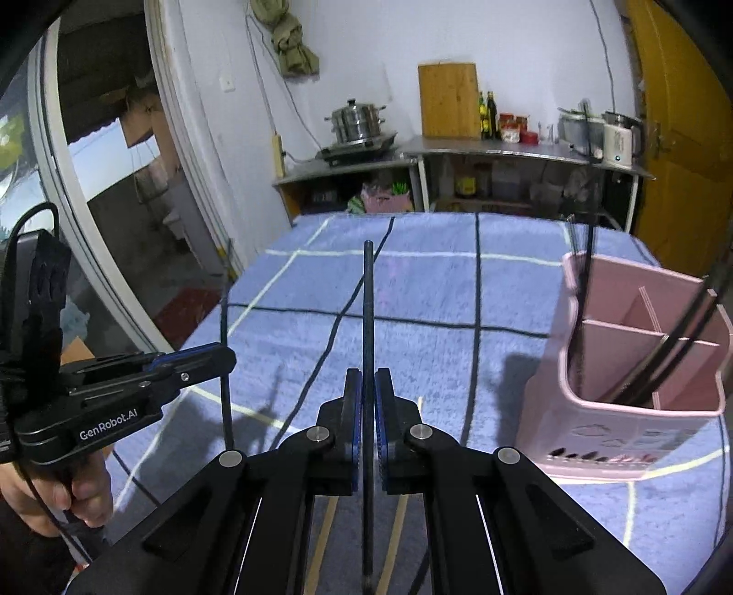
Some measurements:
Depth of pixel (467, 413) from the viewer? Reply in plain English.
About 22 centimeters from the camera.
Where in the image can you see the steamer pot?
(360, 121)
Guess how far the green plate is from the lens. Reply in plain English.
I don't see a green plate.
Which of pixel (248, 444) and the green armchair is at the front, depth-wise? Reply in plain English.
This photo doesn't show any green armchair.
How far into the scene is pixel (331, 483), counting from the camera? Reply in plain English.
The camera is 7 centimeters from pixel (331, 483).
